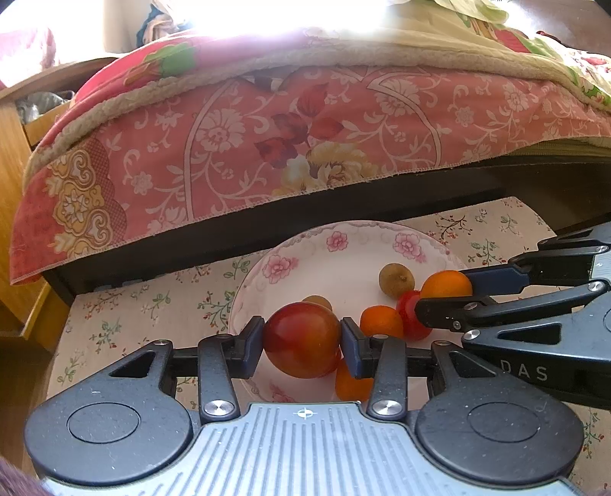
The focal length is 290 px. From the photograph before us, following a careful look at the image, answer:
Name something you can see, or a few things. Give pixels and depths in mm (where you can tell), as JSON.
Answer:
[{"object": "red apple", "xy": [302, 340], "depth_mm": 129}, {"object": "red tomato", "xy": [411, 319]}]

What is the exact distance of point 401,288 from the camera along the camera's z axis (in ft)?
0.66

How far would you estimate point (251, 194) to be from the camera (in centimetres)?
25.1

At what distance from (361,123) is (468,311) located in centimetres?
19.3

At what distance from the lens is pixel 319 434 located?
2.10 inches

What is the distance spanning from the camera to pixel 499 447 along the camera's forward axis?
0.04 metres

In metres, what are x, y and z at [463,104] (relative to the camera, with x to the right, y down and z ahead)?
(0.161, -0.156, 0.227)

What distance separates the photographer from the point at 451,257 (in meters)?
0.20

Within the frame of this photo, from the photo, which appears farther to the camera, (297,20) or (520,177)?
(520,177)

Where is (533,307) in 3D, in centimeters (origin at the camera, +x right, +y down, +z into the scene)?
(8.9, 1.9, 8.3)

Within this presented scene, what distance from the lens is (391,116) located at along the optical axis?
0.23 m

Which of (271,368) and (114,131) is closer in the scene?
(271,368)

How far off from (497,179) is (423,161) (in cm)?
11.9

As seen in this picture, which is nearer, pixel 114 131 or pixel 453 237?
pixel 114 131

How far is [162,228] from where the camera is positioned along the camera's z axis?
0.25 metres

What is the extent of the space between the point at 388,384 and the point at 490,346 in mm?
44

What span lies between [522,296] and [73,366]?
436 mm

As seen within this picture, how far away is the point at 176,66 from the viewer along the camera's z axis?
0.18 m
